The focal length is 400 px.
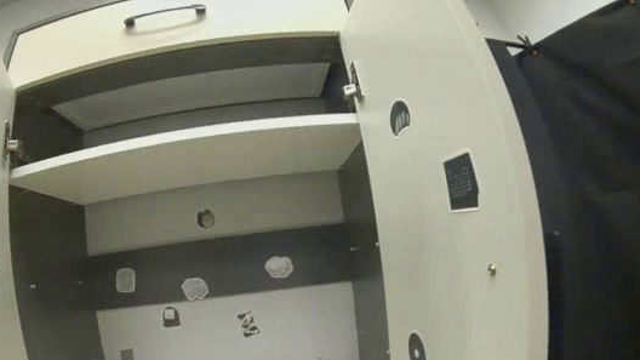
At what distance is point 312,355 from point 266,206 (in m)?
0.21

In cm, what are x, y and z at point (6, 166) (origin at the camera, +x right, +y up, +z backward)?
(-24.8, 3.5, -24.3)

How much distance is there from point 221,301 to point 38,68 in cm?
34.1

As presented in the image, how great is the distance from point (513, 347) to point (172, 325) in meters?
0.38

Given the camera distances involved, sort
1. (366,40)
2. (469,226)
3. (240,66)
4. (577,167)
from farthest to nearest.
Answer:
(577,167) > (240,66) > (366,40) > (469,226)

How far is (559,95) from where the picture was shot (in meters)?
0.58

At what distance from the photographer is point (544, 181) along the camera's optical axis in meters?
0.56

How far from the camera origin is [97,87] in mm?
317

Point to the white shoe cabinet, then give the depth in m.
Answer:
(212, 154), 0.315 m

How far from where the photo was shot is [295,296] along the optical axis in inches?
16.63

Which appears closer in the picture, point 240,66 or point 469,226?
point 469,226

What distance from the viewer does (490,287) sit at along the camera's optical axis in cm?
13.8

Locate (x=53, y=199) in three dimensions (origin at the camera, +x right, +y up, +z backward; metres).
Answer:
(-0.266, -0.003, -0.329)

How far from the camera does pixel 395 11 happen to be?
201 millimetres

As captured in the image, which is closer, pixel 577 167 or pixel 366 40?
pixel 366 40

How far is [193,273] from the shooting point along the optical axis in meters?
0.41

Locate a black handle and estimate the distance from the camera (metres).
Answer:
[170,15], 0.294 metres

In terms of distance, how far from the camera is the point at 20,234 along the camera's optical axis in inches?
9.96

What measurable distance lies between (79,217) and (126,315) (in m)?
0.14
